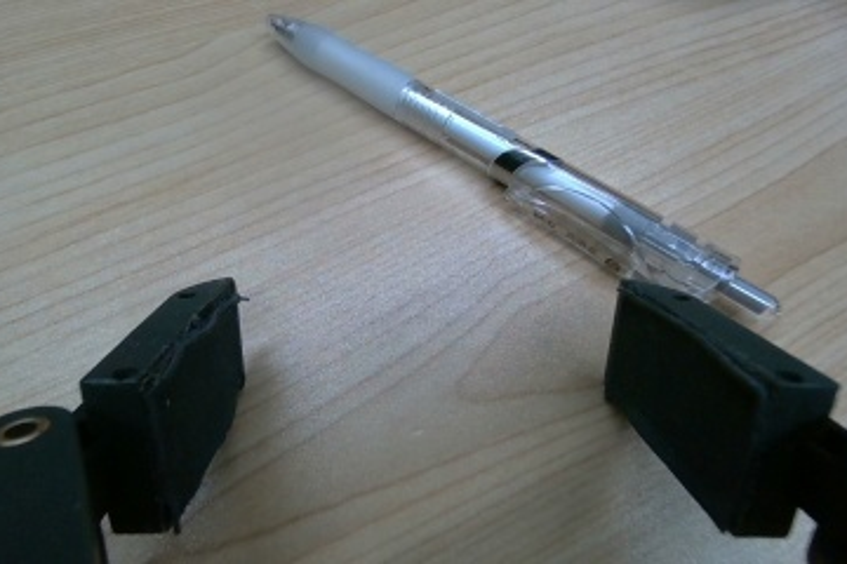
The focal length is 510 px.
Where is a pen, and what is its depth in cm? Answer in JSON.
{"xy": [617, 231], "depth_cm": 11.4}
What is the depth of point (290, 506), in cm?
9.3
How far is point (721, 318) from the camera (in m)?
0.07
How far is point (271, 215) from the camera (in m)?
0.12
